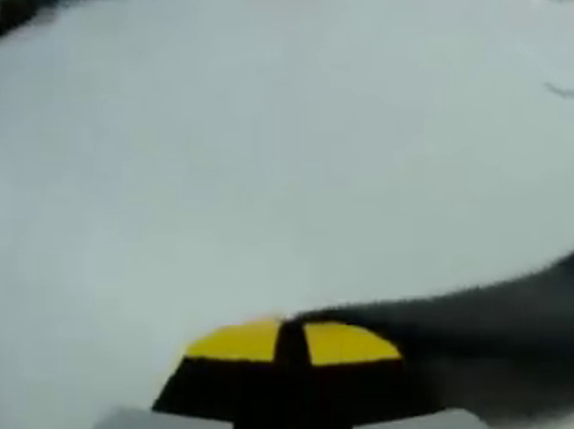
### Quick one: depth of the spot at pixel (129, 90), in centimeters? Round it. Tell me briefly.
Seen from the camera, the spot at pixel (129, 90) lies at a depth of 50 centimeters.

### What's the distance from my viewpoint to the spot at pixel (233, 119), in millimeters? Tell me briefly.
The spot at pixel (233, 119) has a depth from the camera of 394 millimeters.

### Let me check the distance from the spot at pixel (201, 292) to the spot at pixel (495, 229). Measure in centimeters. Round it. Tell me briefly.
Straight-line distance, the spot at pixel (201, 292) to the spot at pixel (495, 229): 20 centimeters.

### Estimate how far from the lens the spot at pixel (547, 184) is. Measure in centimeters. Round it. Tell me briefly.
From the lens, the spot at pixel (547, 184) is about 26 centimeters away.

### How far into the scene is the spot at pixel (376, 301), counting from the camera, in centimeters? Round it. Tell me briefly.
The distance between the lens and the spot at pixel (376, 301) is 22 centimeters.

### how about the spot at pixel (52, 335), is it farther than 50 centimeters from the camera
nope

